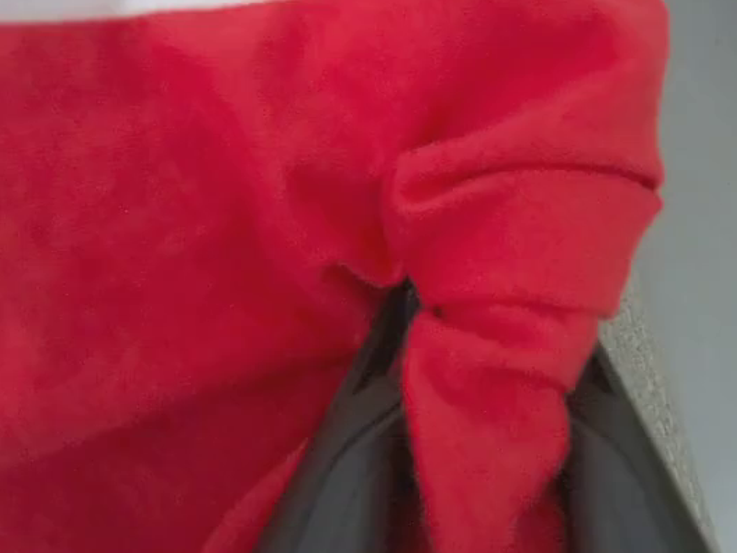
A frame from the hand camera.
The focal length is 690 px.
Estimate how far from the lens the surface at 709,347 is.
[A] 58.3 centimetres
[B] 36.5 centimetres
A

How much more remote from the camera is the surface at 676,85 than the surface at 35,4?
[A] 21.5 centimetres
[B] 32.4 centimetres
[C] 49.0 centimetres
C

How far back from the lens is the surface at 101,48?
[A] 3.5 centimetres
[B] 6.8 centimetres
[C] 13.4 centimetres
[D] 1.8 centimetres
C

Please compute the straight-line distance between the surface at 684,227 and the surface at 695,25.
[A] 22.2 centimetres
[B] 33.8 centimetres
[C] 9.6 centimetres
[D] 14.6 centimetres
A

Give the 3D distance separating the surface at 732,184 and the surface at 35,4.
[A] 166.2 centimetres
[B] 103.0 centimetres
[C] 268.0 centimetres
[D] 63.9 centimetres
D

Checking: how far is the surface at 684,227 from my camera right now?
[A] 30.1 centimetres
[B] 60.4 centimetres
B

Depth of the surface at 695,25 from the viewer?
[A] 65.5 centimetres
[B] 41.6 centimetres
A

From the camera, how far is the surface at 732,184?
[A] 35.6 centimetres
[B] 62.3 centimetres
B

